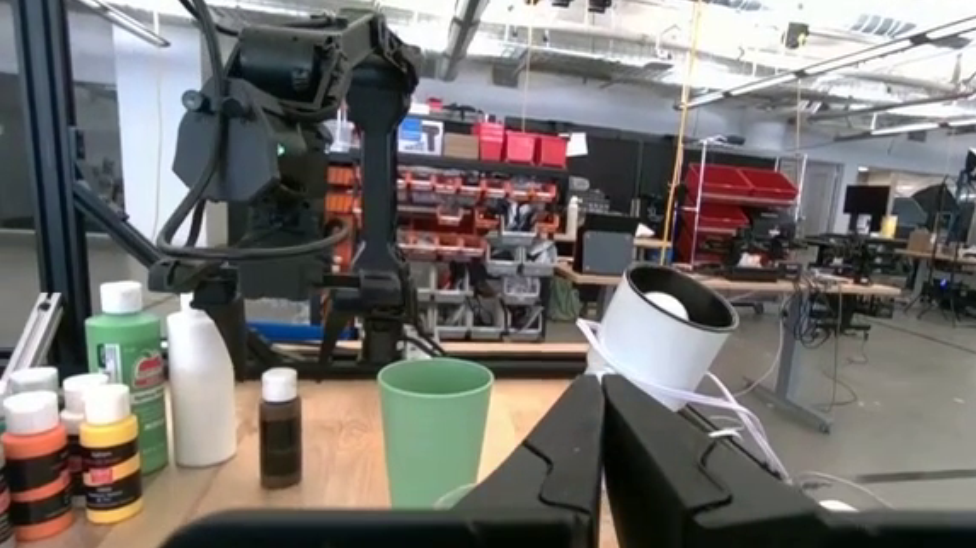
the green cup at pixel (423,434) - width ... 0.072 m.
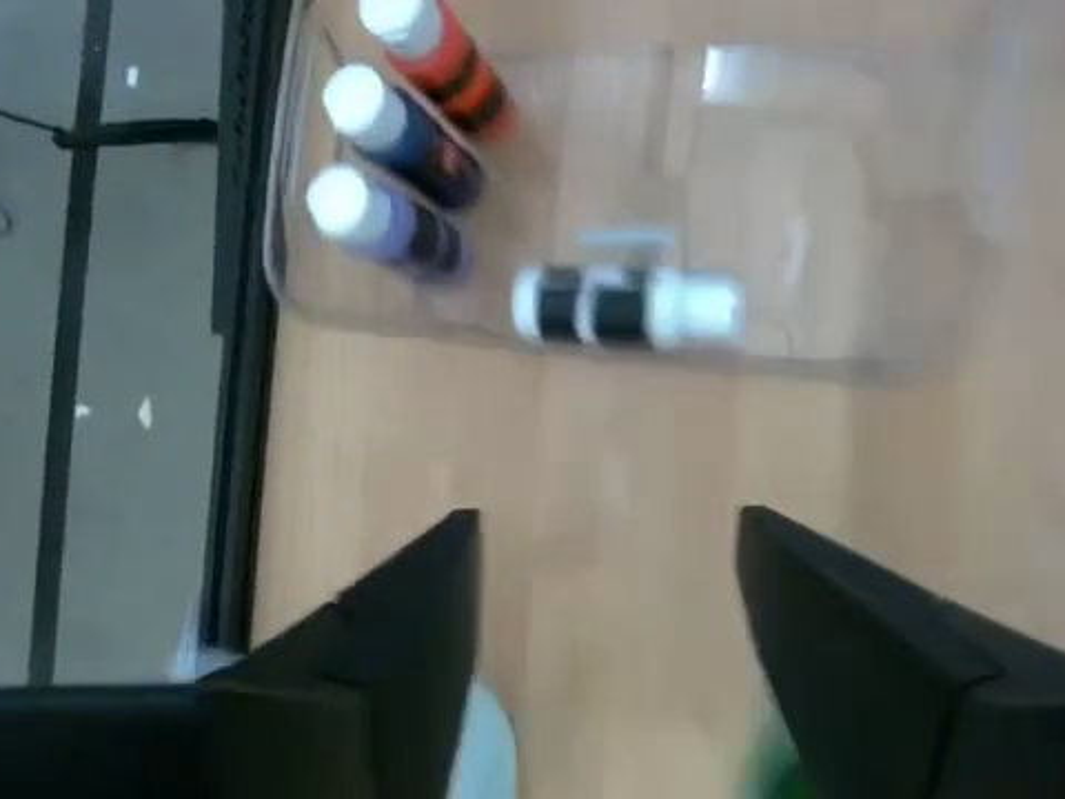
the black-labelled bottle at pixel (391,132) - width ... 0.029 m.
